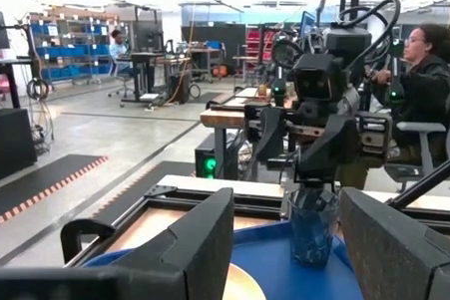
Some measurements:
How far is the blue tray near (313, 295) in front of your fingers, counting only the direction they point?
Looks like 28.7 centimetres.
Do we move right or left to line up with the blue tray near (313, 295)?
Right, as far as I can tell.
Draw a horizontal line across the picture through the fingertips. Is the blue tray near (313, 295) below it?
Yes.
